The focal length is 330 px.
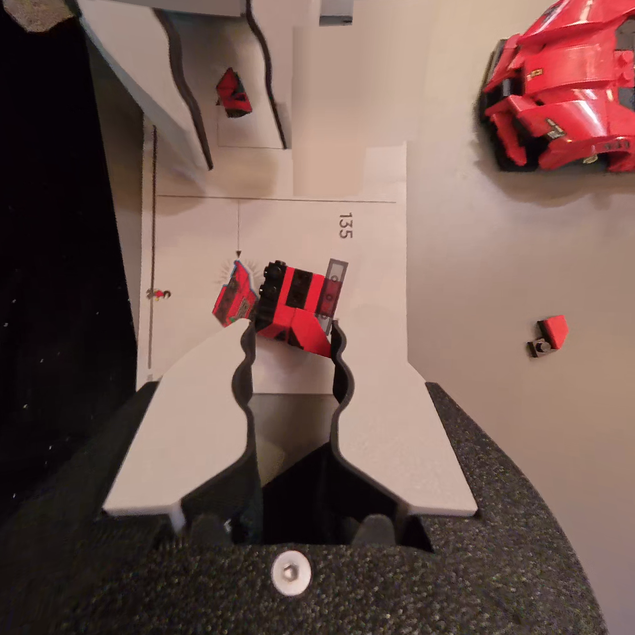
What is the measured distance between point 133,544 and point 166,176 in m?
0.16

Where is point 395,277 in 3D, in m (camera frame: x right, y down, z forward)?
(0.037, -0.018, 0.164)

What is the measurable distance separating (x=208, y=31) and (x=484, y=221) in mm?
163

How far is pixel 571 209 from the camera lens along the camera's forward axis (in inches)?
6.94

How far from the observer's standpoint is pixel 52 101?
0.525ft

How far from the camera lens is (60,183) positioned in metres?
0.16

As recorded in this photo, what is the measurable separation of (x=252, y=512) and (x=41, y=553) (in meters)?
0.10

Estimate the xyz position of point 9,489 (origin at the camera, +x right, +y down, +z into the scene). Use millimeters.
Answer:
(-160, 90, 155)

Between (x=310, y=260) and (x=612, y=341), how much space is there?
0.497ft

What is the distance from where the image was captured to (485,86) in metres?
0.17

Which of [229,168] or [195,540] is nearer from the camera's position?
[195,540]

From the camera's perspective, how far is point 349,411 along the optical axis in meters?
0.08

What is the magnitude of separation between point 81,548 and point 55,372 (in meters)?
0.14

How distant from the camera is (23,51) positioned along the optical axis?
0.16 meters

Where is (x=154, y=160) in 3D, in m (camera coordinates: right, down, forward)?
(-0.079, -0.074, 0.161)

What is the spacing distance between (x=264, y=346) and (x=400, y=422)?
0.287 ft

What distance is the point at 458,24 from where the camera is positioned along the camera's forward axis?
18.4 centimetres

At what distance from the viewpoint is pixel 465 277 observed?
0.17m

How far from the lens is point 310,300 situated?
140mm
